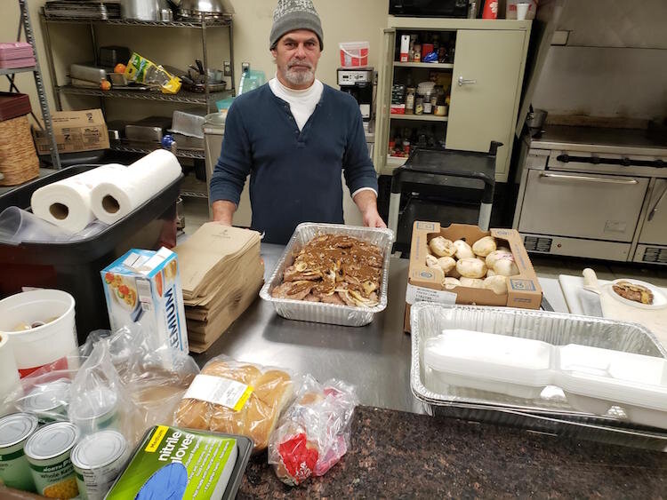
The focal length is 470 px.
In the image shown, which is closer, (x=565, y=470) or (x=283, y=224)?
(x=565, y=470)

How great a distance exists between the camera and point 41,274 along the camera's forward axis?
36.2 inches

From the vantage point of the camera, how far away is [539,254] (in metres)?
3.63

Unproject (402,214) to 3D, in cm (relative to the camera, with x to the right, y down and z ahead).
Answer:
(41, -21, 284)

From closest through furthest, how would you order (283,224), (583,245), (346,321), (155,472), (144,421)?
(155,472) < (144,421) < (346,321) < (283,224) < (583,245)

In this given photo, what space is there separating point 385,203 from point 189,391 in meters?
3.05

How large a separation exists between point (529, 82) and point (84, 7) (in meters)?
3.29

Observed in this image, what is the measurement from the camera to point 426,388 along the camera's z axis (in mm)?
892

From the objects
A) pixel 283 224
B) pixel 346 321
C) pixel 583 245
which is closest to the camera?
pixel 346 321

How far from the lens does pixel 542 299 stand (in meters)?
1.19

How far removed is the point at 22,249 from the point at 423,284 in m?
0.83

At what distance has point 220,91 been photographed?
153 inches

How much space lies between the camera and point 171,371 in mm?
891

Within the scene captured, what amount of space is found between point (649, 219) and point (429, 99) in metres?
1.74

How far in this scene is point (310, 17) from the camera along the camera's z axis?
1823 millimetres

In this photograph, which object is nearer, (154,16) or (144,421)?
(144,421)

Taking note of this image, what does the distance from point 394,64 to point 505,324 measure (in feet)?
8.85

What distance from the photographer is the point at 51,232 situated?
91 cm

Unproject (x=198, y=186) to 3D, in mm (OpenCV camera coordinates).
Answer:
(-1175, -551, 4117)

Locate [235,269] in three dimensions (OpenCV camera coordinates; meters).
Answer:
(-0.25, 0.05, 1.18)

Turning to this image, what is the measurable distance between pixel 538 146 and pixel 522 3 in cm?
94

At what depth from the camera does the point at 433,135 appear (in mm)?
3783

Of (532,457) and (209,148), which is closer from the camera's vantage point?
(532,457)
